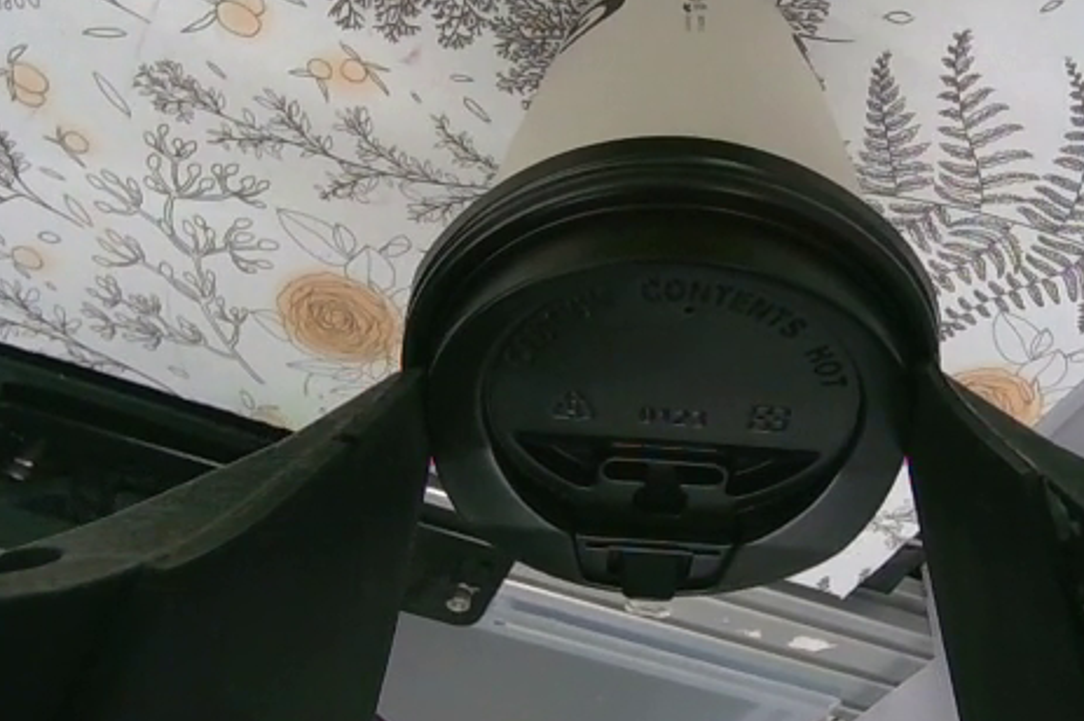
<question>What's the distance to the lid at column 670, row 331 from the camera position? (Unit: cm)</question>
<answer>roughly 13.1 cm</answer>
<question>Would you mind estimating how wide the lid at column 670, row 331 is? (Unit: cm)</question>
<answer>roughly 7.9 cm</answer>
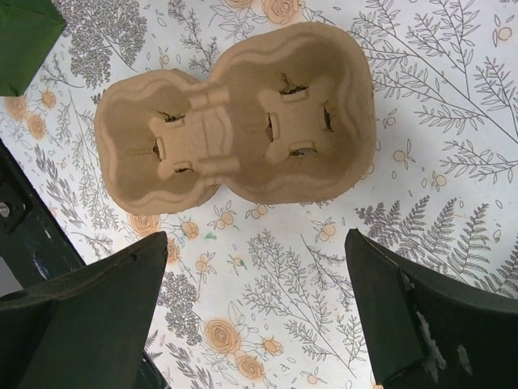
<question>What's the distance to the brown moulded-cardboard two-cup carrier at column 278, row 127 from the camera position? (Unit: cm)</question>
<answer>roughly 23.9 cm</answer>
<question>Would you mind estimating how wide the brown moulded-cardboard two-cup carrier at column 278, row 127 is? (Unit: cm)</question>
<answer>roughly 9.3 cm</answer>
